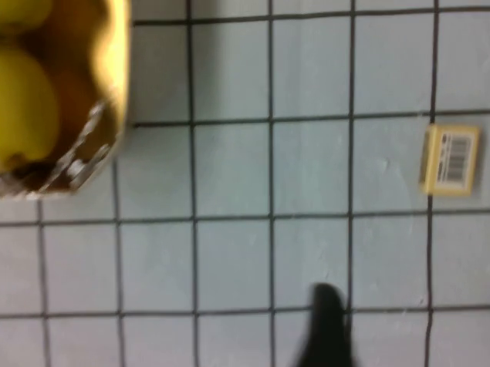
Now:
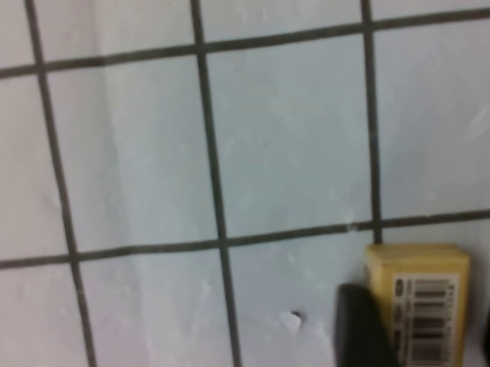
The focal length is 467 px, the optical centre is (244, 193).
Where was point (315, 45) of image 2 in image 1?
[410, 17]
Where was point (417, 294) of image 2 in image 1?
[452, 143]
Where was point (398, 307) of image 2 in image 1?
[442, 149]
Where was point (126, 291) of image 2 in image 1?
[296, 140]
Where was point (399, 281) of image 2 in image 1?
[444, 136]
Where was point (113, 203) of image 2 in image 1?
[296, 92]
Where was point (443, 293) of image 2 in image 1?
[465, 143]
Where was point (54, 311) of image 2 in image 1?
[256, 148]
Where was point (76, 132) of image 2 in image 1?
[282, 52]
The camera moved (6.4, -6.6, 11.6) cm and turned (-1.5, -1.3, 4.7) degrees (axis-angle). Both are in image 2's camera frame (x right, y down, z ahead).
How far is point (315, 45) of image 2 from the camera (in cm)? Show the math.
Match in image 1: (410, 17)
Lens distortion: small
Corrected for the turn = (410, 17) rotated by (1.5, 1.3, -4.7) degrees = (408, -12)
Disparity in x = 408 - 315 = 93 px
Pixels from centre = 408 - 244 = 164 px
Depth = (focal length * move right - pixels from centre * move ahead) / disparity = (467 * 6.4 - 164 * 11.6) / 93 = (2988.8 - 1902.4) / 93 = 1086.4 / 93 = 11.7 cm
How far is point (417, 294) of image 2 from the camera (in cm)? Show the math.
Match in image 1: (452, 143)
Lens distortion: small
Corrected for the turn = (452, 143) rotated by (1.5, 1.3, -4.7) degrees = (460, 112)
Disparity in y = 112 - 294 = -182 px
Pixels from centre = 112 - 193 = -81 px
Depth = (focal length * move down - pixels from centre * move ahead) / disparity = (467 * (-6.6) - (-81) * 11.6) / (-182) = (-3082.2 - (-939.6)) / (-182) = -2142.6 / (-182) = 11.8 cm
